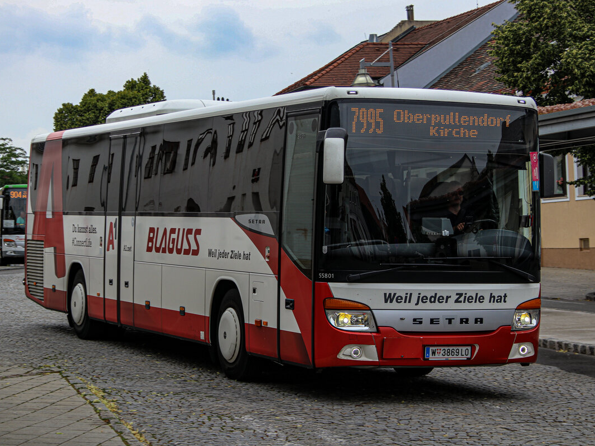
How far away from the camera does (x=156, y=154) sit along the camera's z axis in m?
12.6

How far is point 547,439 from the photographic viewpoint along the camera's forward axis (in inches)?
281

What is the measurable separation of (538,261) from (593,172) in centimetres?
1450

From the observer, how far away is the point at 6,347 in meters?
13.5

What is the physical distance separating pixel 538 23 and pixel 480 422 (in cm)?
1966

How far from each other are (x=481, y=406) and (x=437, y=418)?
86cm

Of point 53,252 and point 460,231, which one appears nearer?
point 460,231

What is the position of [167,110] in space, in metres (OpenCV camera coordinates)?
(-1.88, -1.63, 13.48)

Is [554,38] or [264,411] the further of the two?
[554,38]

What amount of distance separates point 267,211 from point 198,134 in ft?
7.20

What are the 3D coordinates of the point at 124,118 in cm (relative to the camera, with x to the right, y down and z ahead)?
(-272, -164, 1468)

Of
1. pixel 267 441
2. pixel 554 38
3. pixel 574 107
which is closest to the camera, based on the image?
pixel 267 441

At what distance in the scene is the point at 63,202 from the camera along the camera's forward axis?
1570 cm

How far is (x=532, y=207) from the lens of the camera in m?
9.27

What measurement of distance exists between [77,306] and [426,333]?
781cm

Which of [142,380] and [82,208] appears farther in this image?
[82,208]

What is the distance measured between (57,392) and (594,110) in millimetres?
11215

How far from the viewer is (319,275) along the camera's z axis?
343 inches

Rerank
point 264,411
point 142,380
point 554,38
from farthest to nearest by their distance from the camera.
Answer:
point 554,38, point 142,380, point 264,411

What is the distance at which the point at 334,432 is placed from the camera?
7.39 meters

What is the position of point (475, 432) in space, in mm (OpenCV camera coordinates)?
(1415, 1666, 7430)

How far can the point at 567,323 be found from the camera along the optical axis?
54.3 ft

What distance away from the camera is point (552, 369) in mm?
11671
